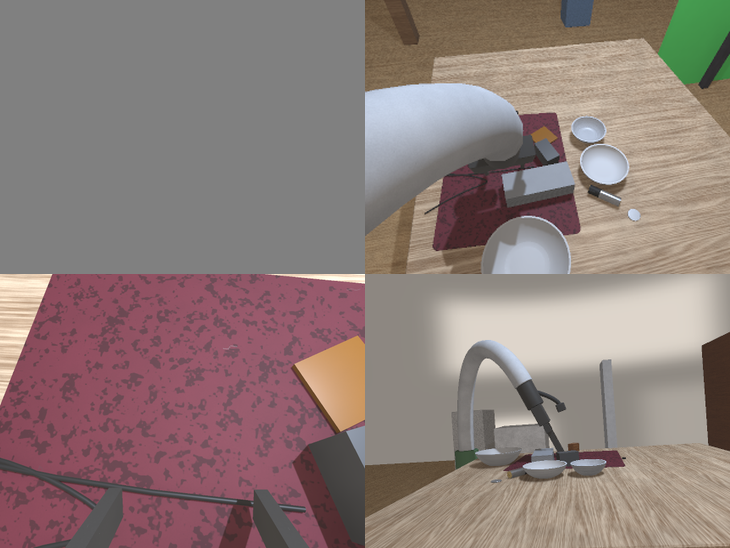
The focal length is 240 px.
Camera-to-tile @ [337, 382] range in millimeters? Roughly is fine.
Depth: 152 mm.
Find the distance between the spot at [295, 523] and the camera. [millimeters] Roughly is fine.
That's 131 mm.
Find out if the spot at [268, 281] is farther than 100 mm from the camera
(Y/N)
Y
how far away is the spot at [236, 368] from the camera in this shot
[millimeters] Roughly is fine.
That's 161 mm.
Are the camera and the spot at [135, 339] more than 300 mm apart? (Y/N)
N
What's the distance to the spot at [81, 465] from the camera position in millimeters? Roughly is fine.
It's 144 mm away.
